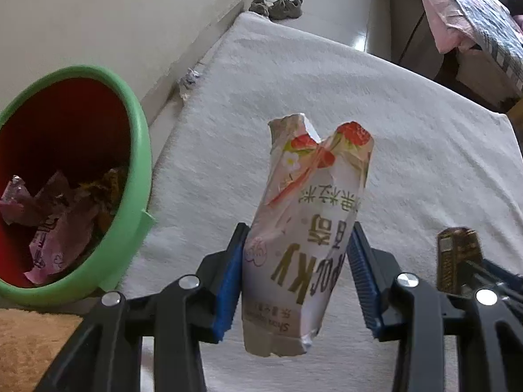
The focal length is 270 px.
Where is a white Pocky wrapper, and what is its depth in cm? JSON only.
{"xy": [300, 231], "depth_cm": 9.1}
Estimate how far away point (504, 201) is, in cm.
31.1
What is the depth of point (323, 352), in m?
0.177
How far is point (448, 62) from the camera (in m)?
0.612
